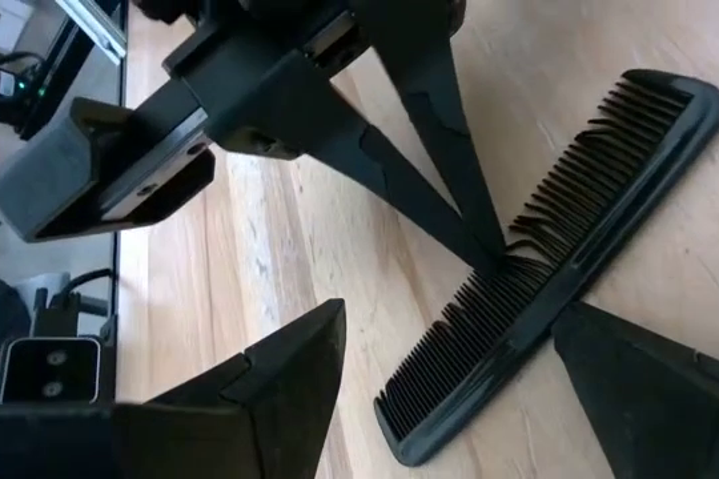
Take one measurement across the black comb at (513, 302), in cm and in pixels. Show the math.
Actual span: about 14.3 cm
Edges: (394, 453), (689, 79)
Apparent span = sqrt((689 - 394)^2 + (453 - 79)^2) = 476 px
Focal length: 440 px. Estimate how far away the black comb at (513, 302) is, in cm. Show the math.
Depth = focal length * actual span / apparent span = 440 * 14.3 / 476 = 13.2 cm
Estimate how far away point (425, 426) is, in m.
0.14
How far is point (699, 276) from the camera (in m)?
0.11
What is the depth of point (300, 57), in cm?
10.6
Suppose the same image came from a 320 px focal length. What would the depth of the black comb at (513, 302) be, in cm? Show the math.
Depth = focal length * actual span / apparent span = 320 * 14.3 / 476 = 9.6 cm
